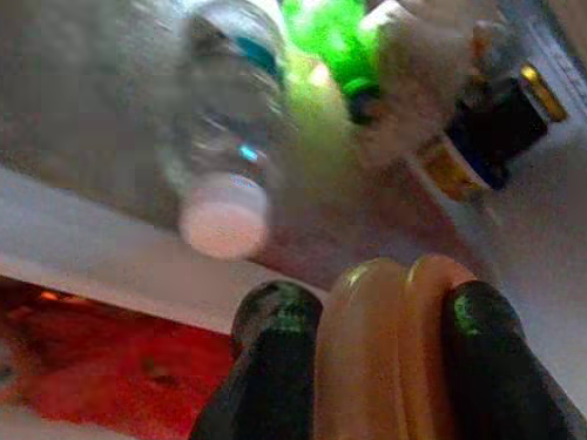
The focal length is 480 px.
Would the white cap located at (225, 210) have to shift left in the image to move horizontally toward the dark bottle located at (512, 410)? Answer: no
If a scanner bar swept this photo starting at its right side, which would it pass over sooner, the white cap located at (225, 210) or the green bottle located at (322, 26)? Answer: the green bottle
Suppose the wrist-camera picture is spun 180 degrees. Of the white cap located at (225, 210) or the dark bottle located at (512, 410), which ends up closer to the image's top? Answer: the dark bottle
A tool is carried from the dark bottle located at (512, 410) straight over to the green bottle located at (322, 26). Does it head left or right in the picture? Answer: left
